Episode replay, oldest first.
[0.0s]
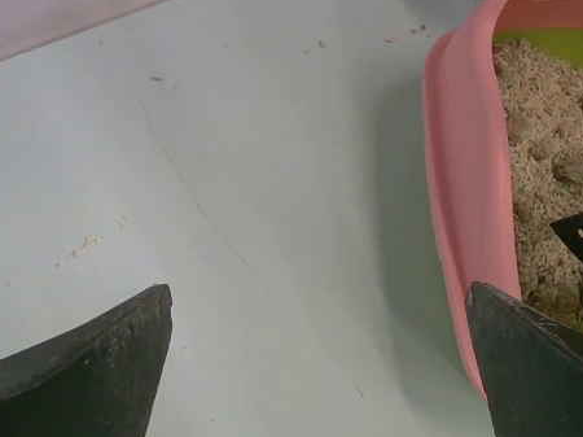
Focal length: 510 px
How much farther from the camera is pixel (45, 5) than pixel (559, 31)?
7.9 cm

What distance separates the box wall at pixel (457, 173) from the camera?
37.0 cm

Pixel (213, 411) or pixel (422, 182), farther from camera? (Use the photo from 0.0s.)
Pixel (422, 182)

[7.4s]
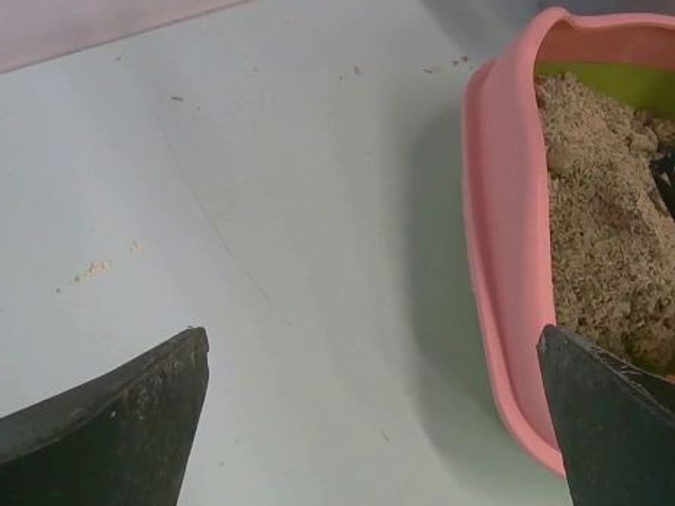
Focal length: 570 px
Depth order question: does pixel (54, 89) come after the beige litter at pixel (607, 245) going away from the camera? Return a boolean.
True

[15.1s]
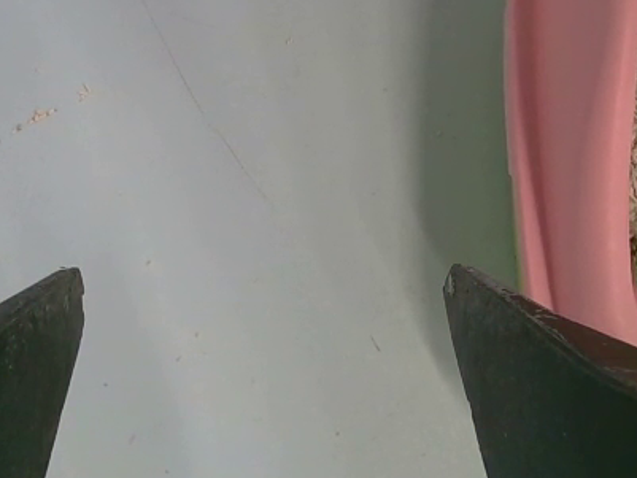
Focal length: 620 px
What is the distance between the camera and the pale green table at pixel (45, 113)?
40.3 cm

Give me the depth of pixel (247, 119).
41.0 cm

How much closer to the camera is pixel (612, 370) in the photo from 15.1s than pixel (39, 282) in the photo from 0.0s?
35.6 cm

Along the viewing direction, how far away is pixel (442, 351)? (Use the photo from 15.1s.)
37.9 cm

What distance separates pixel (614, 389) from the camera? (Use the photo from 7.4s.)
9.6 cm

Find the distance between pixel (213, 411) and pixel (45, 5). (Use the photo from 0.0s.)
43.0 cm

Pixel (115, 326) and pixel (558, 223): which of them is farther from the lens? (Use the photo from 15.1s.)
Pixel (115, 326)

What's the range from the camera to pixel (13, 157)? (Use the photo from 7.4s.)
51.8 cm

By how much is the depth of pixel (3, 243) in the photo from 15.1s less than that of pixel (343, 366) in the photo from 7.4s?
6.0 cm

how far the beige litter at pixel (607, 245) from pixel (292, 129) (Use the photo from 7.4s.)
30.2 cm

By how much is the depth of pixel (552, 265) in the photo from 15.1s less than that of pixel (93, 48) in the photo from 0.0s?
24.4 cm

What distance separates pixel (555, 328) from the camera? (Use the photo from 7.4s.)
13.4 cm

